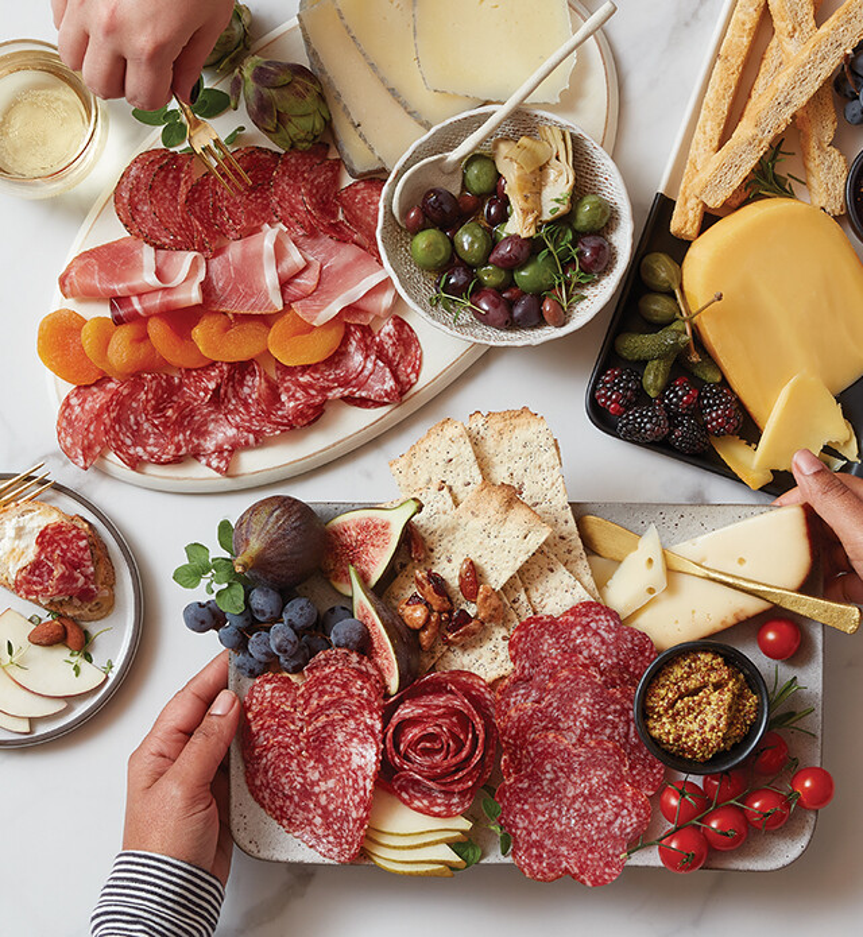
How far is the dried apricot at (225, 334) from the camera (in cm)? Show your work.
Edge pixels: (191, 334), (267, 341)
Actual size ~ 4.7 cm
Size in the image = sqrt((267 - 191)**2 + (341 - 334)**2) = 76 px
Focal length ~ 1640 px
Depth = focal length * actual size / size in the image = 1640 * 4.7 / 76 = 101.4 cm
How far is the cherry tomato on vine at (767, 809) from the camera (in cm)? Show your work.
Edge pixels: (743, 808), (791, 808)
Actual size ~ 2.6 cm
Size in the image = 791 - 743 = 48 px
Depth = focal length * actual size / size in the image = 1640 * 2.6 / 48 = 88.8 cm
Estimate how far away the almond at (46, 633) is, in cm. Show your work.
Edge pixels: (28, 634), (66, 634)
Actual size ~ 2.3 cm
Size in the image = 66 - 28 = 38 px
Depth = focal length * actual size / size in the image = 1640 * 2.3 / 38 = 99.3 cm
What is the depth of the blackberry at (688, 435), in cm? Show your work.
Edge pixels: (666, 437), (709, 437)
Actual size ~ 2.5 cm
Size in the image = 709 - 666 = 43 px
Depth = focal length * actual size / size in the image = 1640 * 2.5 / 43 = 95.3 cm
